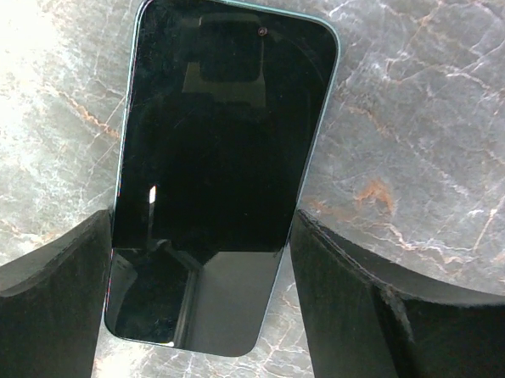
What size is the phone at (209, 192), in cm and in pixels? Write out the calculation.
Actual span ≈ 14.5 cm
Opposite edges: (182, 348), (243, 3)
Span in pixels = √((243 − 182)² + (348 − 3)²) = 350 px
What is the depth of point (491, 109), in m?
0.144
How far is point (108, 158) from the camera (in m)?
0.145
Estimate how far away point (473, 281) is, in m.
0.171
